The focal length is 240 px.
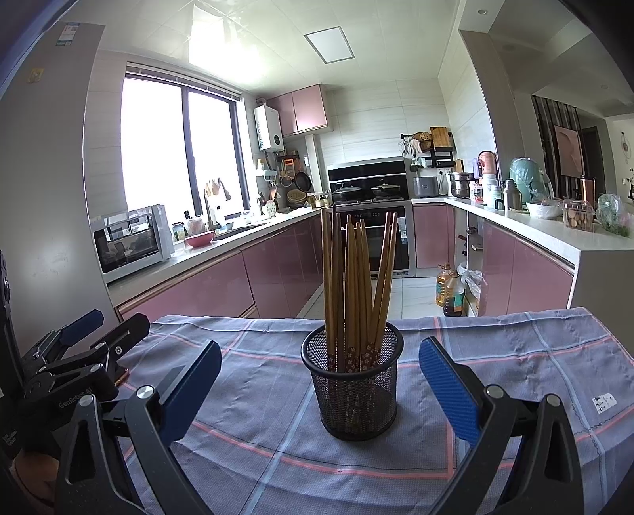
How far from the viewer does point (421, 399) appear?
0.22m

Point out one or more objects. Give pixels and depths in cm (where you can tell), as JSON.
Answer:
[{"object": "plaid cloth", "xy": [495, 349], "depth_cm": 25.1}, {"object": "black mesh cup", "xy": [353, 380]}]

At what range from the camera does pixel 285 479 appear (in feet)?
0.52

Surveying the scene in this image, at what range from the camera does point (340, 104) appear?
2.42 meters

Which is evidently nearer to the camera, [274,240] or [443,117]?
[274,240]

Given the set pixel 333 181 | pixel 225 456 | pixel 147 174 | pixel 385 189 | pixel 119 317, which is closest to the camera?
pixel 225 456

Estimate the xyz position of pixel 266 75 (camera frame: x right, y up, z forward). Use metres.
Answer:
(-0.508, 1.973, 1.781)

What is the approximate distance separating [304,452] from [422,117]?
3086mm

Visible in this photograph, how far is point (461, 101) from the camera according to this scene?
1513 millimetres

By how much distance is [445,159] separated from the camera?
2.26 meters

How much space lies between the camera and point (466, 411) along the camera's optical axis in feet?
0.21

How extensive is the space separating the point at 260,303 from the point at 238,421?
114.8 cm

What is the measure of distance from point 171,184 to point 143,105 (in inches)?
27.17

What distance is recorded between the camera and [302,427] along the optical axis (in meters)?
0.22

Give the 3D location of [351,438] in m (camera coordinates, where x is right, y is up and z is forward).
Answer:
(0.032, -0.158, 0.195)

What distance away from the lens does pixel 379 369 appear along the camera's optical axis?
16.5cm

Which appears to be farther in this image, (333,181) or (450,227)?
(333,181)

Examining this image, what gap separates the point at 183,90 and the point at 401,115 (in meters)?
2.31
